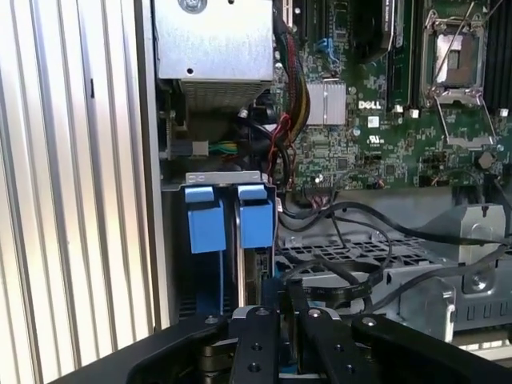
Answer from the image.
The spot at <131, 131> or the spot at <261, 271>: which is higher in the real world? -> spot at <261, 271>
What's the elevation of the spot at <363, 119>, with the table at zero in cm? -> 1.7
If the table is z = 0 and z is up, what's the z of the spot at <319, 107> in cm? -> 2.5
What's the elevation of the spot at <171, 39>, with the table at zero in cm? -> 16.5
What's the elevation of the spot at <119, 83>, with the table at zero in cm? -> 0.0
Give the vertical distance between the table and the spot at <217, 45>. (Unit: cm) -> 16.4
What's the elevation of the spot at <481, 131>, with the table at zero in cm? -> 1.6
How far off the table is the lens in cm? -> 34.0
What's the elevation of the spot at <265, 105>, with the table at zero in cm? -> 4.0
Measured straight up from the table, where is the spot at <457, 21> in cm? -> 2.0
